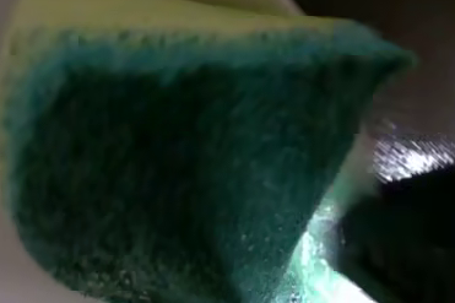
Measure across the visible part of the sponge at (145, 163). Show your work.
Real span: about 7.2 cm
Endpoints: (78, 291), (227, 9)
Apparent span = sqrt((227 - 78)^2 + (291 - 9)^2) = 319 px
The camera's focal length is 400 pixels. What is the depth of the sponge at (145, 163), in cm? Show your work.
Distance from the camera = focal length * real span / apparent span = 400 * 7.2 / 319 = 9.0 cm
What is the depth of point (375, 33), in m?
0.111
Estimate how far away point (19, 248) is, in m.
0.082
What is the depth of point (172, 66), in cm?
8.1
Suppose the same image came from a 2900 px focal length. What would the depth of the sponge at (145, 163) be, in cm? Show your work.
Distance from the camera = focal length * real span / apparent span = 2900 * 7.2 / 319 = 65.5 cm
